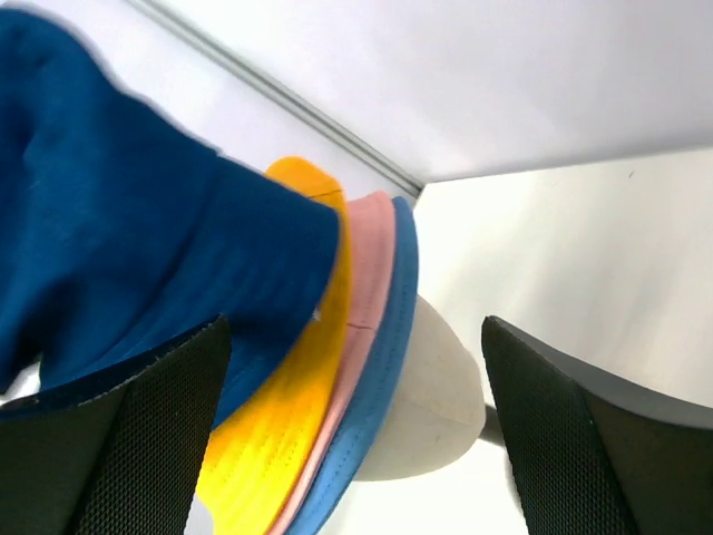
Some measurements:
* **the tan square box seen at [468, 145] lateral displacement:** not in view
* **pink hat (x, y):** [371, 268]
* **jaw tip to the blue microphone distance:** not in this picture
